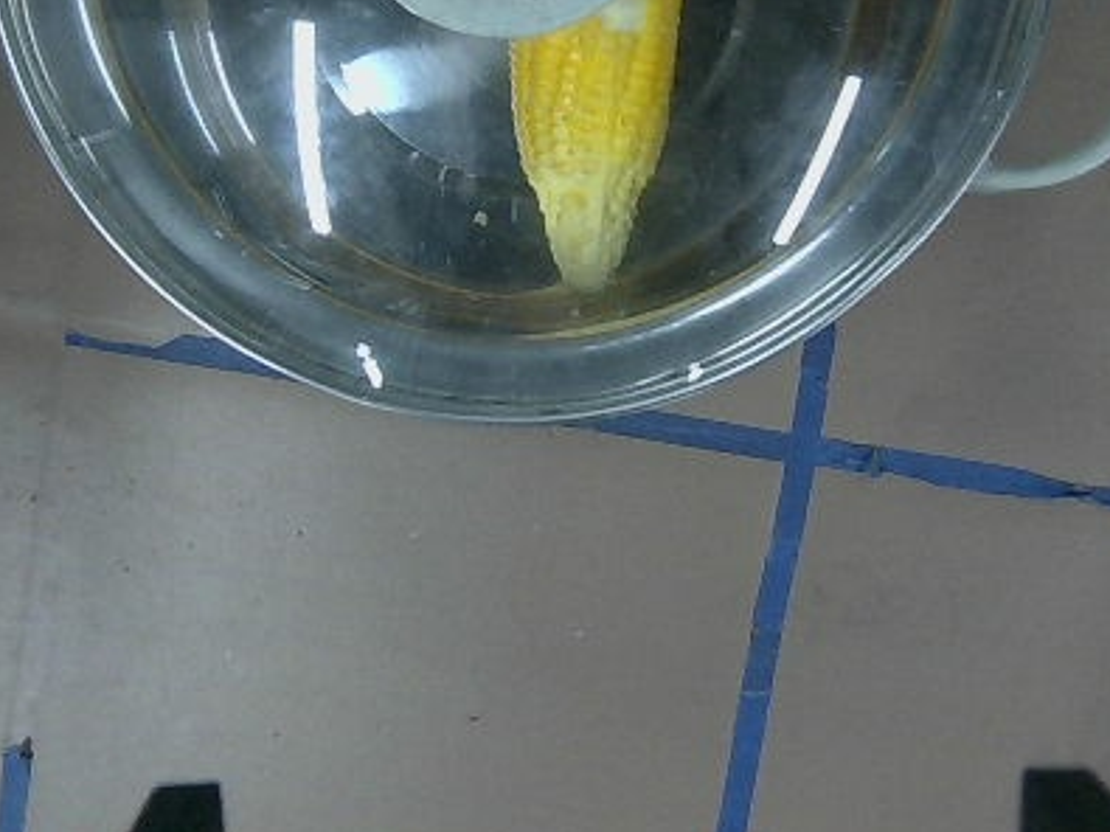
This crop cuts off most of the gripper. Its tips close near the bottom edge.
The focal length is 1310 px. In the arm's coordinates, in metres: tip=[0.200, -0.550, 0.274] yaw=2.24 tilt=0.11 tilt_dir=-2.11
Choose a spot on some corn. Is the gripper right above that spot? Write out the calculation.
Corn: pixel (597, 136)
Where the gripper would land: (589, 495)
Gap right in the image ≈ 0.003 m
Gap up in the image ≈ 0.106 m
Image right, in the arm's axes = (cos(yaw), sin(yaw)) = (cos(2.24), sin(2.24)) = (-0.620, 0.784)
Image up, in the arm's axes = (-sin(yaw), cos(yaw)) = (-0.784, -0.620)
Move = gap right × image right + gap up × image up = 0.003 × (-0.620, 0.784) + 0.106 × (-0.784, -0.620) = (-0.085, -0.063) m
New position = tip + move = (0.200, -0.550) + (-0.085, -0.063) = (0.115, -0.613) m
Distance to move = √((-0.085)² + (-0.063)²) = 0.106 m
Lined up (within 0.02 m)? 0.106 ≥ 0.02, so no
